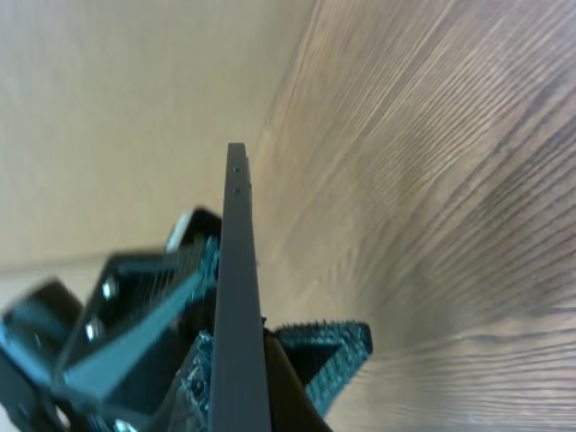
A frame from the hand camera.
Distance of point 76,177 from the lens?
587mm
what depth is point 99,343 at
148mm
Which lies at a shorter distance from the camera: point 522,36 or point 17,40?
point 522,36
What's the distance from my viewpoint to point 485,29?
279mm
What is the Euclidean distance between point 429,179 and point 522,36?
123mm
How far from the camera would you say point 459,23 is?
296mm
